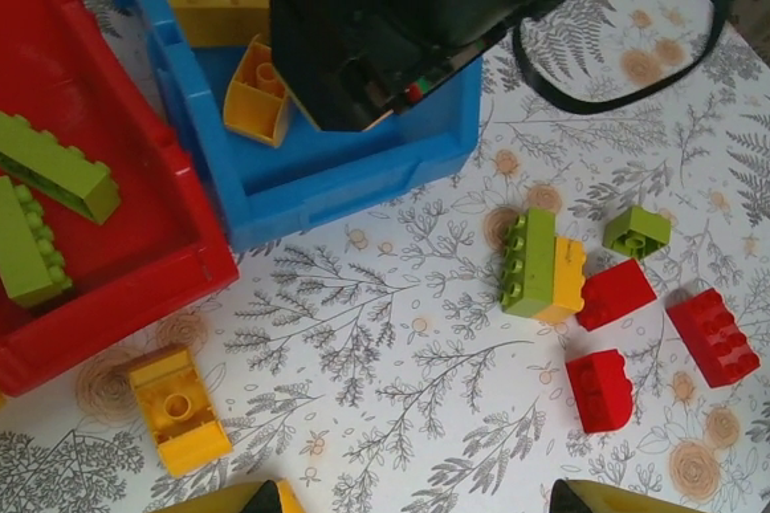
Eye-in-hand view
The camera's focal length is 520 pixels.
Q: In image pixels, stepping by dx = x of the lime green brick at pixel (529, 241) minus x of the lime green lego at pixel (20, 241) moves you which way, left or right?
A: Right.
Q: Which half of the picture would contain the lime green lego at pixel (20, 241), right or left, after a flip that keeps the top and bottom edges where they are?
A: Right.
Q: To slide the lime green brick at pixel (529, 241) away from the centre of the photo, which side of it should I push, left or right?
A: Left.
